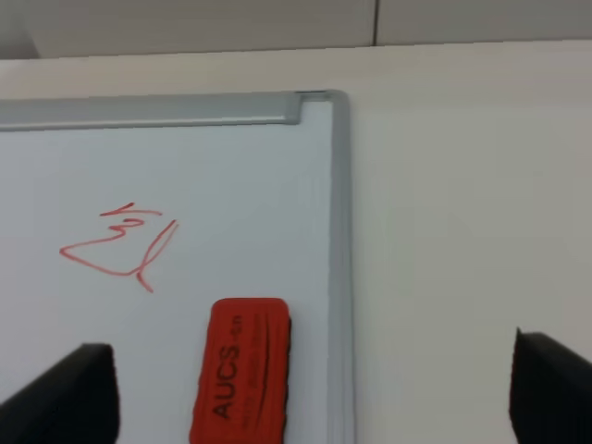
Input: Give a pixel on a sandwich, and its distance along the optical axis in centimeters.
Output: not visible
Input: In this photo, does the surface at (79, 99) lie less than 100 cm from the point the shot was taken from?
Output: yep
Input: How far off is the eraser from whoever took this picture (centimeters)? Round it.
Output: 38
Input: Estimate depth: the surface at (413, 33). (in centimeters) Round it.
Output: 65
